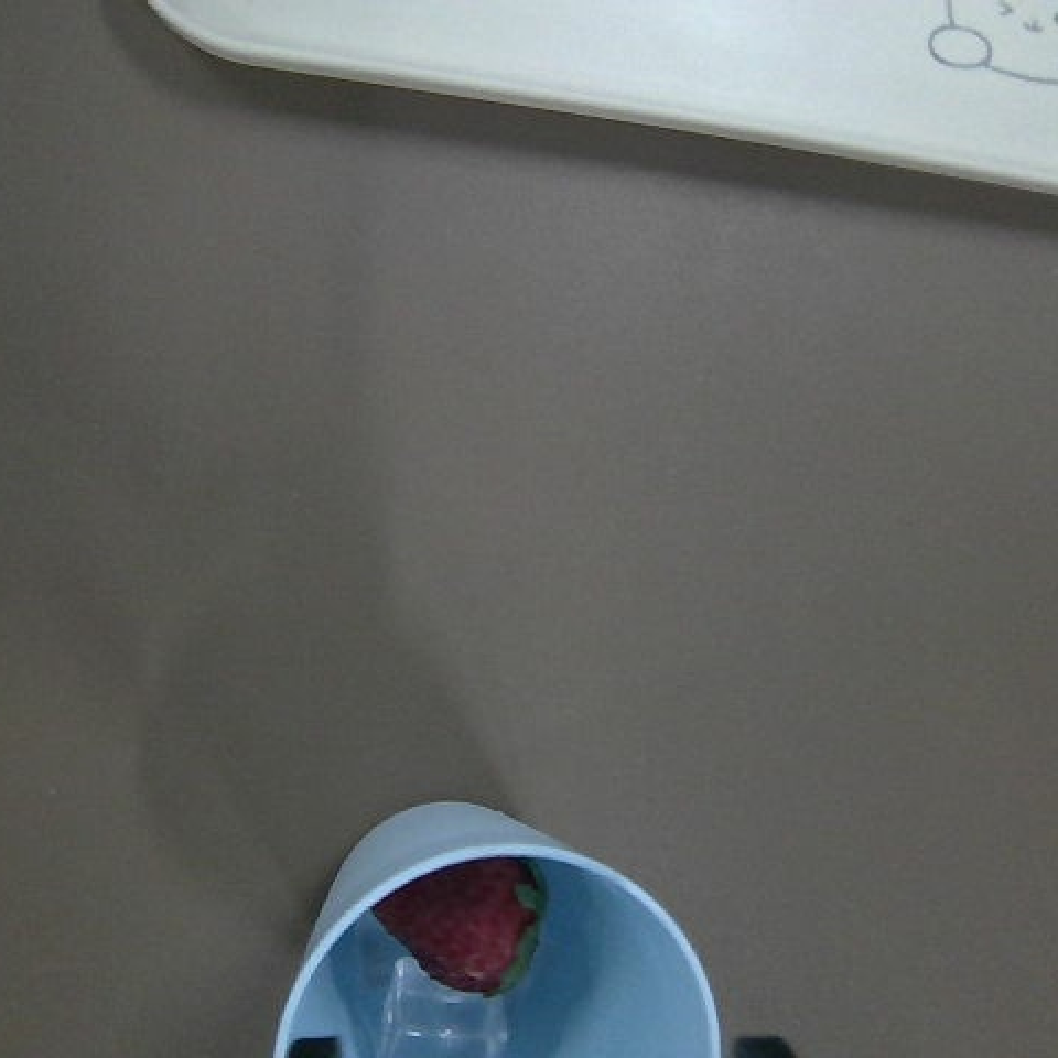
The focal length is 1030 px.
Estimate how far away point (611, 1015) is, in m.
0.208
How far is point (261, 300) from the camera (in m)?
0.254
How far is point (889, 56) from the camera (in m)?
0.283
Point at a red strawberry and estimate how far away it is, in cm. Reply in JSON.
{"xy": [468, 915], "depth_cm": 21.6}
